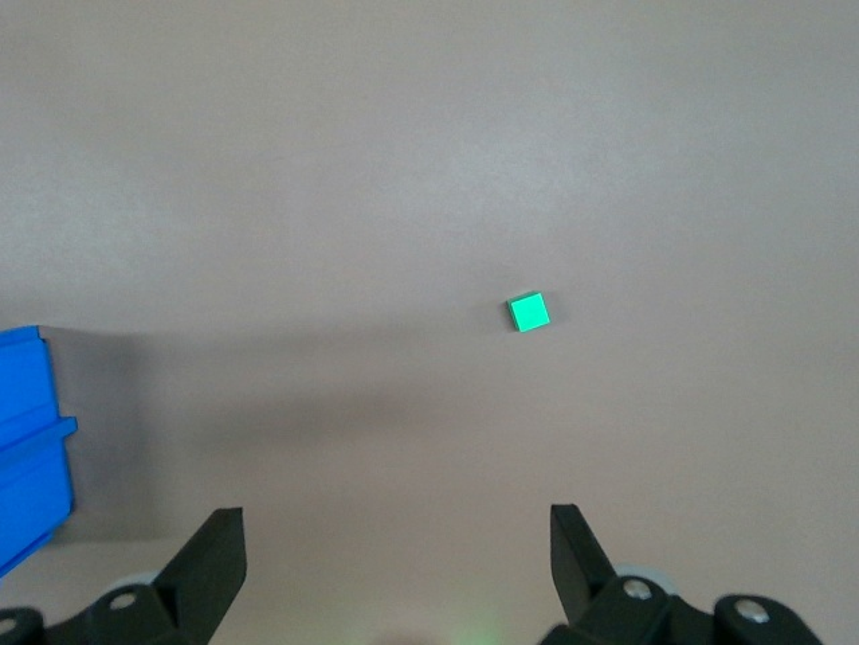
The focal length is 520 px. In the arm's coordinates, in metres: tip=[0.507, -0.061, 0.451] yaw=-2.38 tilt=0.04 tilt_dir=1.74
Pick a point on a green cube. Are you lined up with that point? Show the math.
Green cube: pixel (529, 311)
Spot straight below the gripper: (427, 318)
Gap right in the picture ≈ 0.115 m
Gap up in the picture ≈ 0.011 m
Picture right, in the arm's axes = (cos(yaw), sin(yaw)) = (cos(-2.38), sin(-2.38)) = (-0.724, -0.690)
Picture up, in the arm's axes = (-sin(yaw), cos(yaw)) = (0.690, -0.724)
Move = gap right × picture right + gap up × picture up = 0.115 × (-0.724, -0.690) + 0.011 × (0.690, -0.724) = (-0.076, -0.087) m
Goal = tip + move = (0.507, -0.061) + (-0.076, -0.087) = (0.431, -0.148) m
Distance to move = √((-0.076)² + (-0.087)²) = 0.116 m
Lined up (within 0.02 m)? 0.116 ≥ 0.02, so no
